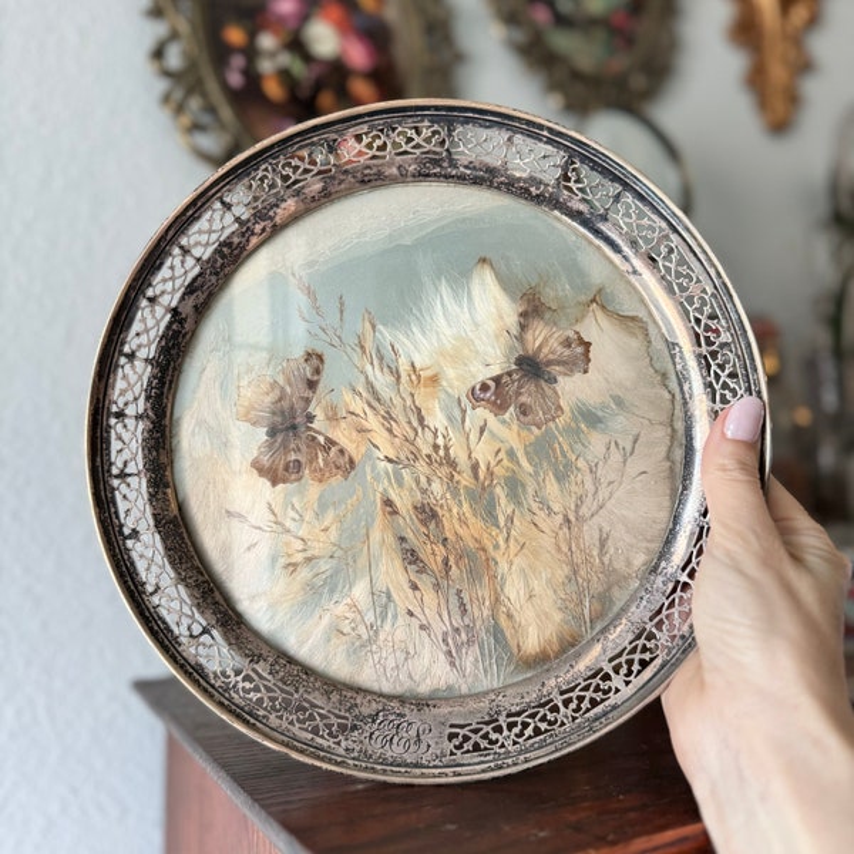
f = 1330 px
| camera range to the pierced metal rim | 51 cm. |
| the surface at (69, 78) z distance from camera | 66 cm. |
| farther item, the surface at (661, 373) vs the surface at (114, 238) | The surface at (114, 238). |
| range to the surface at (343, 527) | 52 cm. |
